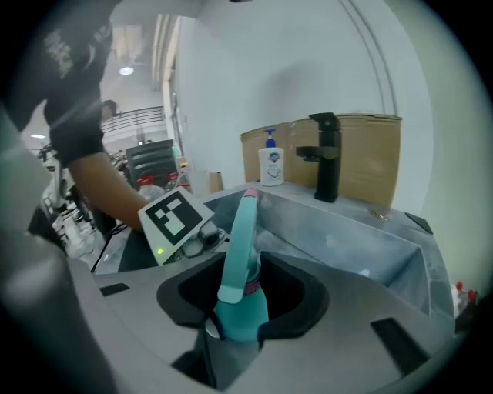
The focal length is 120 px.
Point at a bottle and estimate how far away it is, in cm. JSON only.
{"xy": [271, 156], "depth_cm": 32.6}
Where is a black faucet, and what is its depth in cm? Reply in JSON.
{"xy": [326, 154], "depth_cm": 13.8}
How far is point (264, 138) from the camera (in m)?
0.45
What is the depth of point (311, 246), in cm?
24.0
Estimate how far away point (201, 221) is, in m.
0.15
